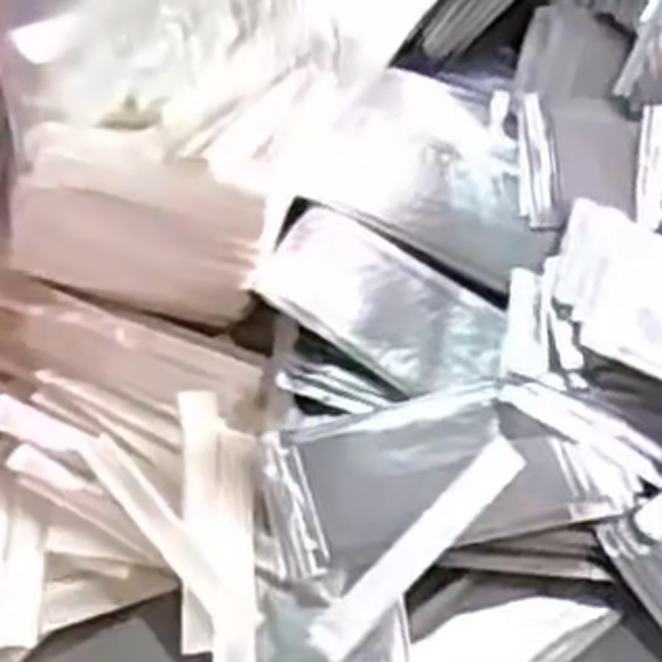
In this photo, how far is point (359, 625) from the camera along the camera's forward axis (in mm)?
453

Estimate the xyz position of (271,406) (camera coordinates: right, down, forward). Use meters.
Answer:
(-0.022, 0.027, 0.497)

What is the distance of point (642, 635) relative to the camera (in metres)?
0.468

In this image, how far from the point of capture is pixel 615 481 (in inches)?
18.92

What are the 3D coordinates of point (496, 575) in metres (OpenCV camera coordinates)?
(0.056, 0.083, 0.477)

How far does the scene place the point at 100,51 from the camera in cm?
50.2

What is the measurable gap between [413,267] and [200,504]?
122 mm

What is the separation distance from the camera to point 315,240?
0.517 metres

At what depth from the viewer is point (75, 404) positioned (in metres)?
0.490

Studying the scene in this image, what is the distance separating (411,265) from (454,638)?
0.135 meters

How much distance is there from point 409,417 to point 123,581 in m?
0.113

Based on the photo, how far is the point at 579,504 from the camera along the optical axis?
18.69 inches

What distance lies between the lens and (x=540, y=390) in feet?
1.585

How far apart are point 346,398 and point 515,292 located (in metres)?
0.074

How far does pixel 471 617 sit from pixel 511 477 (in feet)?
0.158

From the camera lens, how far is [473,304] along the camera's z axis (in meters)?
0.503

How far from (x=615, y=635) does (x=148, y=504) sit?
6.33 inches

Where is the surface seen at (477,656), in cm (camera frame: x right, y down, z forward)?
(4.8, 10.6, 46.2)
